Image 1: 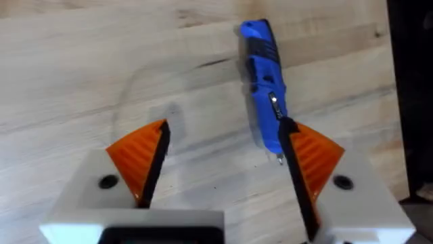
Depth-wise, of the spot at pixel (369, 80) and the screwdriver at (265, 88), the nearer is the screwdriver at (265, 88).
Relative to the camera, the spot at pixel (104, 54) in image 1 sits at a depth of 34 centimeters.
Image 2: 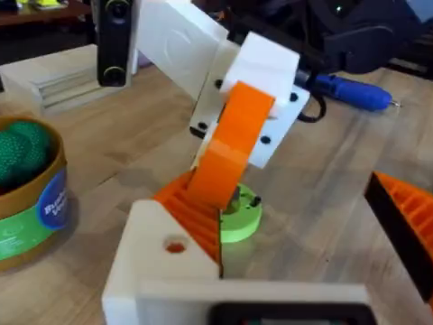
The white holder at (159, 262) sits 11 centimeters from the camera.
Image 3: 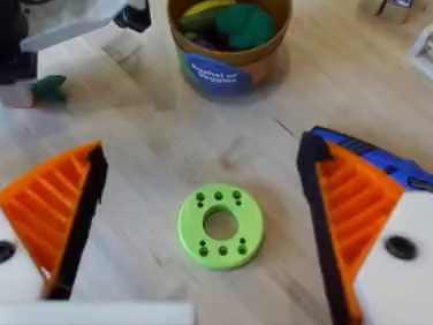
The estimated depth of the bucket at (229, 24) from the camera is 46 centimeters.
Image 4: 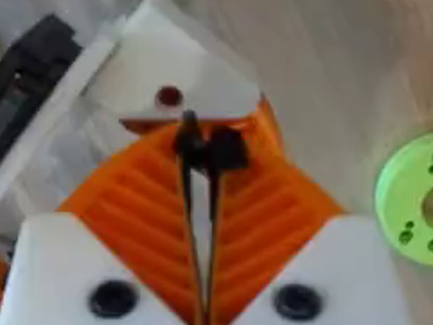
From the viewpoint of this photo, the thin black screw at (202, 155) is 18 centimeters away.
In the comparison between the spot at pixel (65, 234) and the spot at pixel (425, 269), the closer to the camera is the spot at pixel (65, 234).
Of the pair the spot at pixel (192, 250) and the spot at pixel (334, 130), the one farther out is the spot at pixel (334, 130).
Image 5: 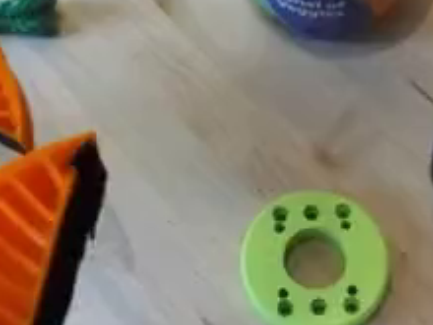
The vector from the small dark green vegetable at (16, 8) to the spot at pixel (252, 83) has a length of 18 centimeters.
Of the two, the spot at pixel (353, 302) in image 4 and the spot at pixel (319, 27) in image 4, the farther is the spot at pixel (319, 27) in image 4.
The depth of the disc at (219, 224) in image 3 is 45 centimeters.
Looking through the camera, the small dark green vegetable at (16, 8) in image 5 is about 53 centimeters away.
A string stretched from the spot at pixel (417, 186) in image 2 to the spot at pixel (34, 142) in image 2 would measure 49 centimeters.
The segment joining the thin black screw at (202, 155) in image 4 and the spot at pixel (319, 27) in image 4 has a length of 24 centimeters.
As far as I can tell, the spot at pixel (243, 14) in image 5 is 54 centimeters from the camera.
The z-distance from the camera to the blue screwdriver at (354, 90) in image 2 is 64 centimeters.
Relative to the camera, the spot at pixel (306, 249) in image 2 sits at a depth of 36 centimeters.
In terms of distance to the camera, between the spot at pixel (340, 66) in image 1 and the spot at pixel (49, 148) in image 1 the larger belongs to the spot at pixel (340, 66) in image 1.
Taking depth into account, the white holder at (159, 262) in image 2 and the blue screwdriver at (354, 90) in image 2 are 63 centimeters apart.
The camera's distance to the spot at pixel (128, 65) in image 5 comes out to 53 centimeters.
